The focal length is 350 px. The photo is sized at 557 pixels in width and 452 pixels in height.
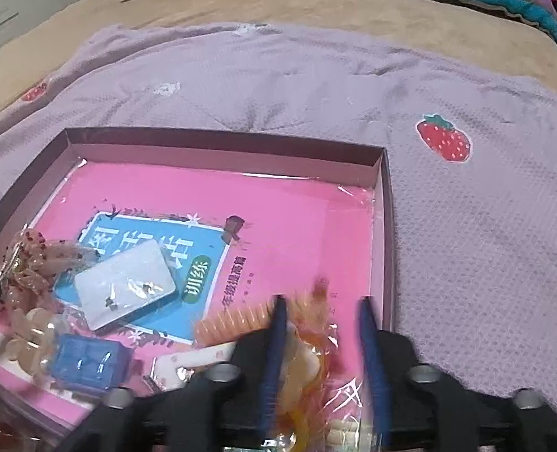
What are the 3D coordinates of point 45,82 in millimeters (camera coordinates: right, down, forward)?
(-368, -215, 410)

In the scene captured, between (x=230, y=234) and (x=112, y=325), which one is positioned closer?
(x=112, y=325)

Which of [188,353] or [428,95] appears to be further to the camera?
[428,95]

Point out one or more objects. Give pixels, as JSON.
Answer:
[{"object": "orange spiral hair tie", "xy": [236, 320]}]

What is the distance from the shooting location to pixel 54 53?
0.635 meters

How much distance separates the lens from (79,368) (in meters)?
0.150

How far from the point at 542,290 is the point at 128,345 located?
0.267 m

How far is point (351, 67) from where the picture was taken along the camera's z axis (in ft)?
1.291

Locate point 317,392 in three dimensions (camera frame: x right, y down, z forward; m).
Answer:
(0.017, 0.080, 0.153)

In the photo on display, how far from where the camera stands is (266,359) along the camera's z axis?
0.087m

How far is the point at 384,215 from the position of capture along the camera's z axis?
0.206m

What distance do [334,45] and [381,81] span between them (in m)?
0.124

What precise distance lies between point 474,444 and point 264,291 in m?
0.162

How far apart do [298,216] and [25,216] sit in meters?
0.246

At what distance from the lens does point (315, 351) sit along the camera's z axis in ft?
0.550

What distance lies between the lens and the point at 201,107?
1.116ft

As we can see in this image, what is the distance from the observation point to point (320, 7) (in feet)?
2.092

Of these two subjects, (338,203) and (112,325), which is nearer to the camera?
(112,325)
